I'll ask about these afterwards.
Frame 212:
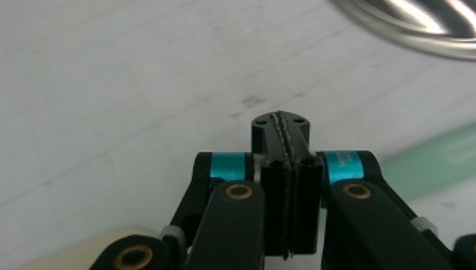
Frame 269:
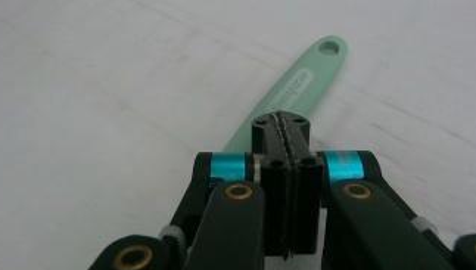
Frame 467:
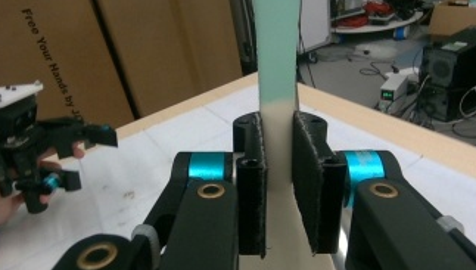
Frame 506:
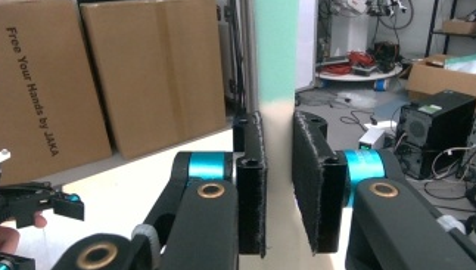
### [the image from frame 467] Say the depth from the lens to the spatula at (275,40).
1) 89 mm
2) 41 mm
1) 89 mm

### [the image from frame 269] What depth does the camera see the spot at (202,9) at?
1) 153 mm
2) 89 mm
1) 153 mm

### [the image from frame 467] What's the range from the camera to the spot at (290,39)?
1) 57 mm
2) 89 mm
2) 89 mm

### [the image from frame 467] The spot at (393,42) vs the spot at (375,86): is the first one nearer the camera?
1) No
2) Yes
1) No

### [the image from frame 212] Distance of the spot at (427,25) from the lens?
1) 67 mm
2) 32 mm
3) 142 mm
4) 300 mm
3) 142 mm

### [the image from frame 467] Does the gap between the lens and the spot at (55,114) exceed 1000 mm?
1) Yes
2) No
1) Yes

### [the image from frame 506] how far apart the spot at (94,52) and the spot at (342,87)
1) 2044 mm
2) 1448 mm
1) 2044 mm

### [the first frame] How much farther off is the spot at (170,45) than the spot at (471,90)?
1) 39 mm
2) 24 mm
2) 24 mm

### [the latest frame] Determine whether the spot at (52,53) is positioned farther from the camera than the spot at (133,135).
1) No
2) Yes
1) No

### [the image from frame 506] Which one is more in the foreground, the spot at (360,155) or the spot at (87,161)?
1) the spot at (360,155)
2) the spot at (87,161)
1) the spot at (360,155)

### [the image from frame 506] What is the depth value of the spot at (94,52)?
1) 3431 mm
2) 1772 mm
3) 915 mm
2) 1772 mm

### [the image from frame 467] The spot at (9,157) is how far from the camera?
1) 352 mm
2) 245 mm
1) 352 mm

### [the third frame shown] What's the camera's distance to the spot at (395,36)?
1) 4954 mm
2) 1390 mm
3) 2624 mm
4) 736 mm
3) 2624 mm

